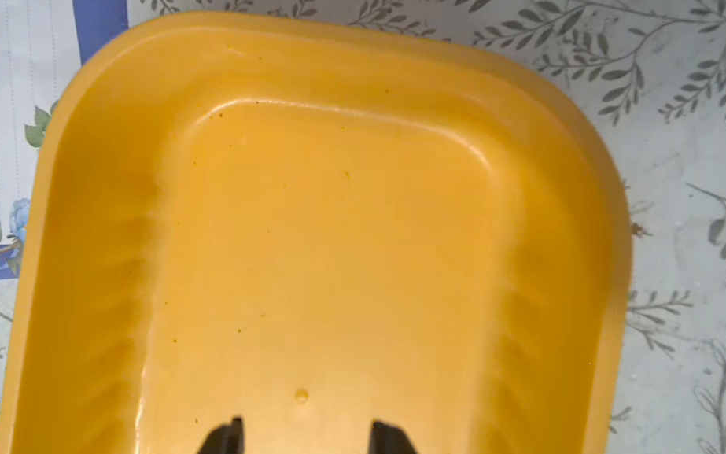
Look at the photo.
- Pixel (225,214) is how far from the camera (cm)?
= 20.5
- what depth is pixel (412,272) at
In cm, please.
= 20.5
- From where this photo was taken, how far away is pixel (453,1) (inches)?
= 7.9
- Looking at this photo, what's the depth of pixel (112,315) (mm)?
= 191
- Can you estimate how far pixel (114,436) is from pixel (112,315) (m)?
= 0.046
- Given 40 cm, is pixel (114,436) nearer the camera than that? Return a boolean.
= true
